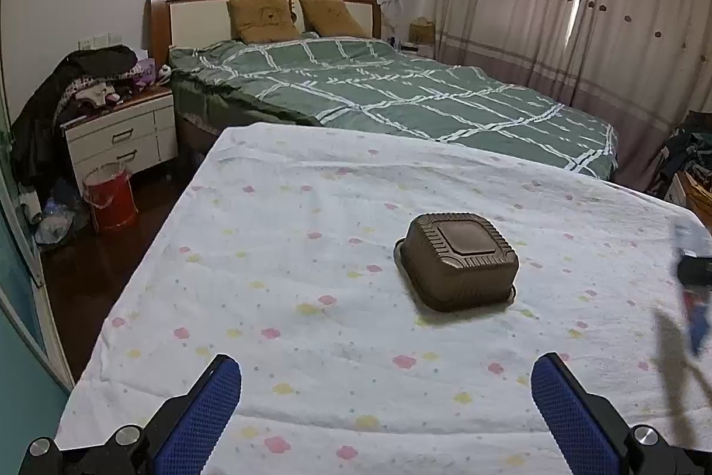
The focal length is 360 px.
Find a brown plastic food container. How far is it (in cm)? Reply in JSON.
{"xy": [457, 267], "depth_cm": 19.6}
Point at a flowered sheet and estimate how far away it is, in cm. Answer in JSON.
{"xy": [326, 343], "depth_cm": 17.9}
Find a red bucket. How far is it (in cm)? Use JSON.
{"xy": [111, 198], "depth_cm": 118.9}
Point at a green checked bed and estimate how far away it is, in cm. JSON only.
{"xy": [397, 92], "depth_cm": 136.7}
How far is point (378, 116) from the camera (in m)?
1.058
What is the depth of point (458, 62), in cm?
287.6
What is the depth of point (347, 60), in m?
1.875
